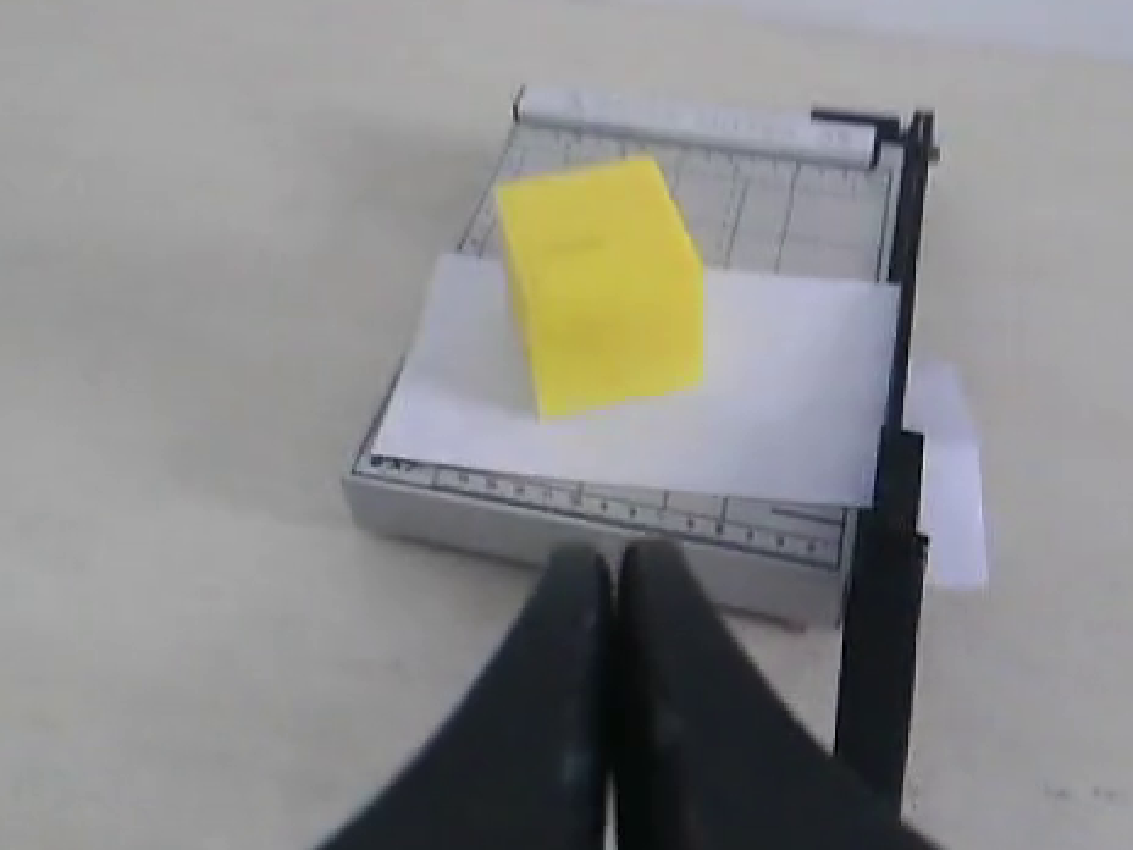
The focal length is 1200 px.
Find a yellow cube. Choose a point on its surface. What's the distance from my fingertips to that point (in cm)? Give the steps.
Where the fingertips would meet: pixel (616, 625), depth ≈ 12.0 cm
Yellow cube: pixel (606, 277), depth ≈ 40.0 cm
Ahead = object depth - fingertip depth = 40.0 - 12.0 = 28.0 cm
Right of the fingertips ≈ -0.5 cm
Down from the fingertips ≈ -4.1 cm
Total distance = √(ahead² + right² + down²) = √(28.0² + (-0.5)² + (-4.1)²) = 28.3 cm
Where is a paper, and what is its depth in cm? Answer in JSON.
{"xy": [936, 411], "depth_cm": 47.8}
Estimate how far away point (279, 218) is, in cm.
57.2
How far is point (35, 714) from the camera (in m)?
0.406
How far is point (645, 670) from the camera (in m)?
0.092
